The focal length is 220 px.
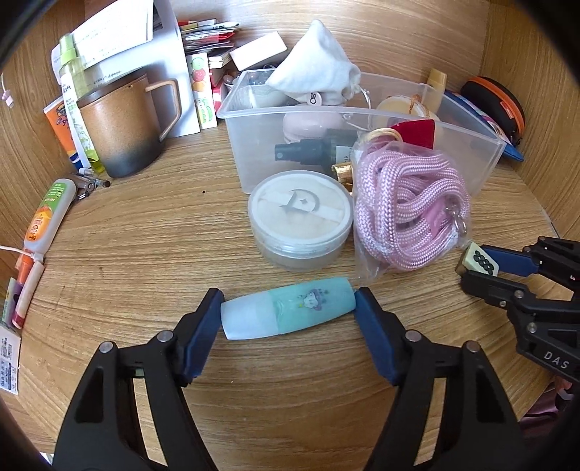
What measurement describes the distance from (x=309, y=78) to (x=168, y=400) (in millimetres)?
234

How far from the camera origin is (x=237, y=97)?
0.501 ft

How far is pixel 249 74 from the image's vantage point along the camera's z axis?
0.218 m

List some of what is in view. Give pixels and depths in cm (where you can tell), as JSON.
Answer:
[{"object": "clear bag", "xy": [405, 209]}, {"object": "dark spray bottle", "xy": [307, 152], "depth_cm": 15.1}, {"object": "powder puff", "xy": [300, 225], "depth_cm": 12.3}, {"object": "clear plastic bin", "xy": [467, 125]}, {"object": "frosted pale-blue cap", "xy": [288, 312], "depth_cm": 10.6}, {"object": "wooden desktop", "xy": [145, 235], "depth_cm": 15.3}]

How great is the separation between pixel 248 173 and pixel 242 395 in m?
0.147

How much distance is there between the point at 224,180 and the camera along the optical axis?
19.3 cm

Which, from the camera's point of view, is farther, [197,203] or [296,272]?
[197,203]

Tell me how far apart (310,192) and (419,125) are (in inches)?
3.69

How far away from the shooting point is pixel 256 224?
12.3 centimetres

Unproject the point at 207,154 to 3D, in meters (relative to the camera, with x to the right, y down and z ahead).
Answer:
(-0.091, -0.088, 0.223)

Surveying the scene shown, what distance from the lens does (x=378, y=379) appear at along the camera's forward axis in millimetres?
94

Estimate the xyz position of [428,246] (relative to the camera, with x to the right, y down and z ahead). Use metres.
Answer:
(0.090, 0.008, 0.125)

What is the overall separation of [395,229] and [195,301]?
0.399 feet

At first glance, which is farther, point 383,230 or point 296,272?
point 296,272

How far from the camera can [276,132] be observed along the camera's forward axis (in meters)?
0.134

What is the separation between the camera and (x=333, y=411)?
0.277ft

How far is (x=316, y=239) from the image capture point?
0.118 m

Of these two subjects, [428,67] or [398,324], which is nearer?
[398,324]
